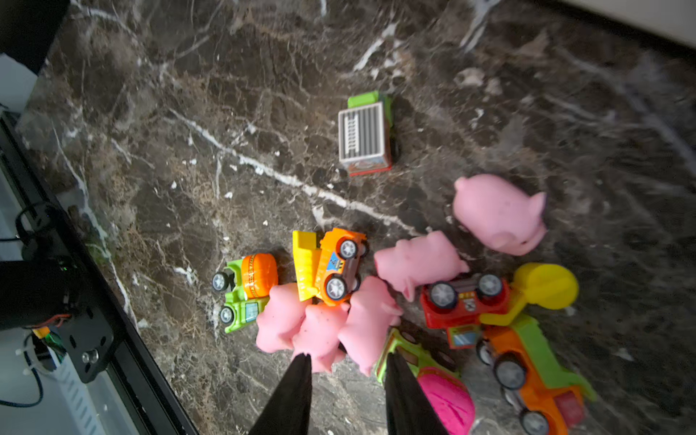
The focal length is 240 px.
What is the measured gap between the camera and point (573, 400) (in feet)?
0.360

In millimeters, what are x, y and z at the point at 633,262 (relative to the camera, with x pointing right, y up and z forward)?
(147, -19, 124)

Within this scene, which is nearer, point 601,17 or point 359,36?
point 601,17

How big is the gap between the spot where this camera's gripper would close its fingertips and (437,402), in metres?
0.060

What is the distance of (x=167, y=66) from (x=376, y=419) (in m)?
0.351

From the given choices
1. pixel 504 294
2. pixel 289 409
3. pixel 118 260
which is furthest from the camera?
pixel 118 260

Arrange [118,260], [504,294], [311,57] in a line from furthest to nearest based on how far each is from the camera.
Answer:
[118,260]
[311,57]
[504,294]

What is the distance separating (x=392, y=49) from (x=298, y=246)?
145mm

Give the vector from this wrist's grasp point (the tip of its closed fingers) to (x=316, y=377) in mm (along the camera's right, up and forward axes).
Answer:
(-21, -54, 82)

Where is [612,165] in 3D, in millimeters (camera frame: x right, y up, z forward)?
(142, 29, 129)

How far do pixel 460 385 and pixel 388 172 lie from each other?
121 millimetres

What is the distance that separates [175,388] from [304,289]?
0.569 ft

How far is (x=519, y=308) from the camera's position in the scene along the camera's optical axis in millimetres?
119

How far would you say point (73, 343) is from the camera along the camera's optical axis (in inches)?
10.19

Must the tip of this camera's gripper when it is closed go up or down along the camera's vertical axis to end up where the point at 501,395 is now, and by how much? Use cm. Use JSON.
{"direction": "down", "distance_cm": 4.1}

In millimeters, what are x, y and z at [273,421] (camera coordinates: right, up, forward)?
(-18, -46, 61)

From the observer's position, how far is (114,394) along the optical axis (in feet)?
0.797

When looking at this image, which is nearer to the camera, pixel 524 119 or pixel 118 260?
pixel 524 119

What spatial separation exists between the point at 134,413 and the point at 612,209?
0.400m

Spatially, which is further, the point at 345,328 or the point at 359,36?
the point at 359,36

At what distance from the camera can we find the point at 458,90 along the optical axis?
15.6 centimetres

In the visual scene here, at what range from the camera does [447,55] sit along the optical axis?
6.30 inches

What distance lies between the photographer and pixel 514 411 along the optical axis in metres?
0.136

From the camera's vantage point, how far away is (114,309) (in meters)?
0.252

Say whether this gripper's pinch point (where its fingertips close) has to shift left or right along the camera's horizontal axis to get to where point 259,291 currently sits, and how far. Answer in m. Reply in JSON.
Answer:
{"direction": "left", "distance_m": 0.060}

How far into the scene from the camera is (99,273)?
0.873ft

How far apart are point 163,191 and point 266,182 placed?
122 mm
